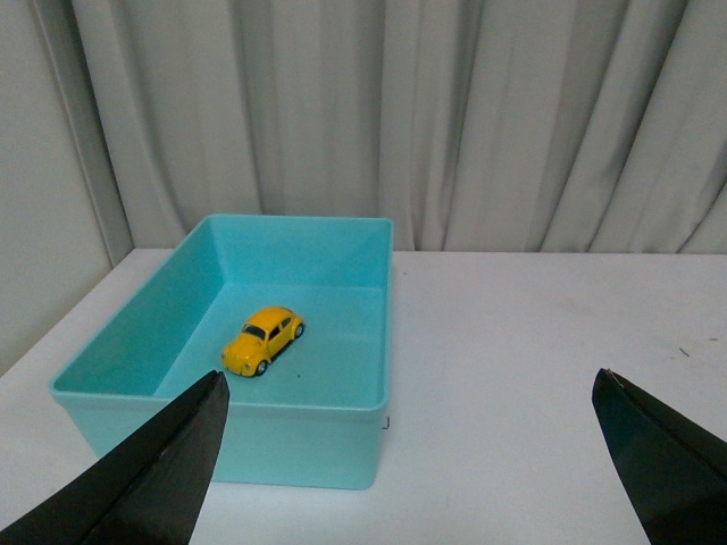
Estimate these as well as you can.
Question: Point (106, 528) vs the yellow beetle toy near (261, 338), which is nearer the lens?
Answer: point (106, 528)

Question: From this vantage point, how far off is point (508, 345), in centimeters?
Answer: 52 centimeters

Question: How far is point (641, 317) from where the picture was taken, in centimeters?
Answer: 58 centimeters

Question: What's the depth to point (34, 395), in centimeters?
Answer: 45 centimeters

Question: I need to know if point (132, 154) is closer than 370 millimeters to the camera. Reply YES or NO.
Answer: NO

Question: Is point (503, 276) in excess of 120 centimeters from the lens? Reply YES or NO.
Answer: NO

